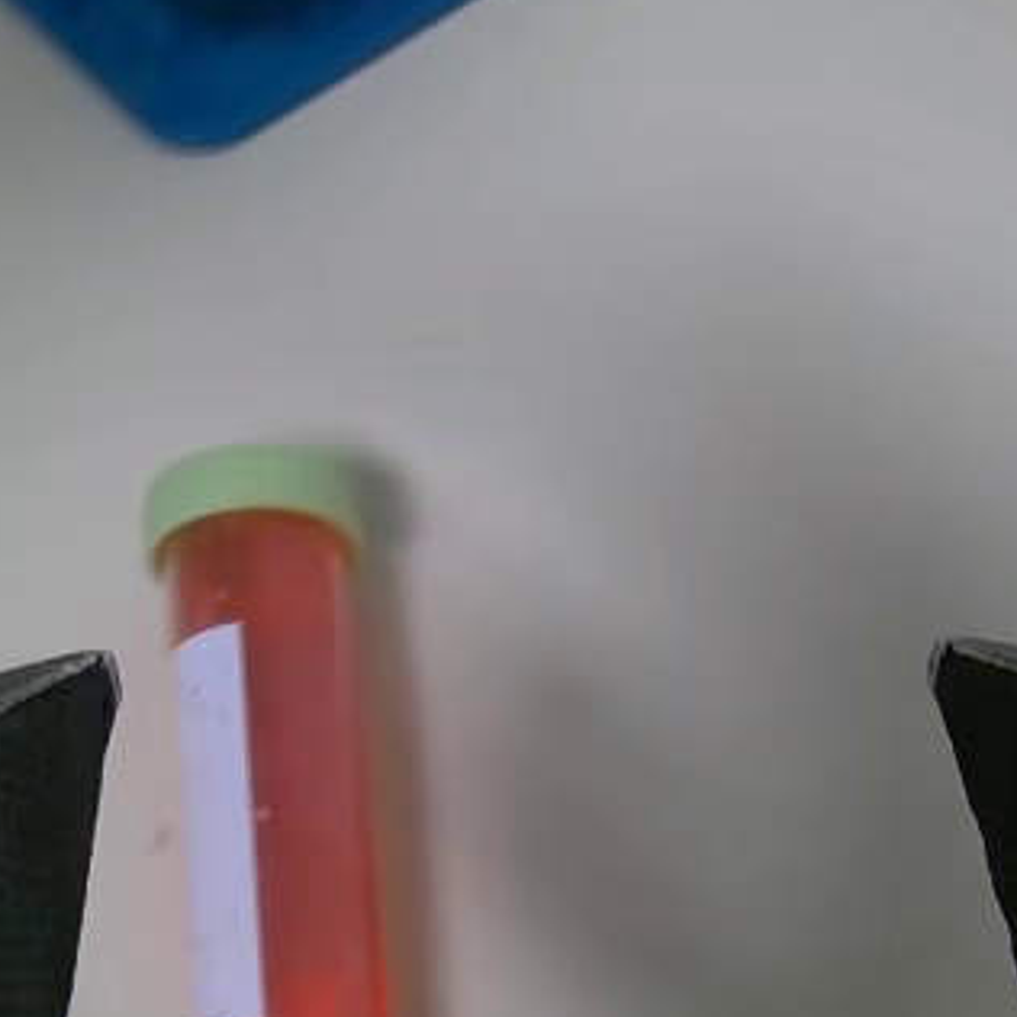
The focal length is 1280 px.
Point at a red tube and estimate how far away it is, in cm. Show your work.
Location: (275, 802)
Endpoints: (182, 825), (375, 810)
Span in pixels = sqrt((375 - 182)^2 + (825 - 810)^2) = 194 px
True span ≈ 2.8 cm
Distance = focal length * true span / span in pixels = 1280 * 2.8 / 194 = 18.5 cm
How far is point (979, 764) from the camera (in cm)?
9.4
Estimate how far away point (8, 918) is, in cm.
7.7
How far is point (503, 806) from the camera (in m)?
0.192
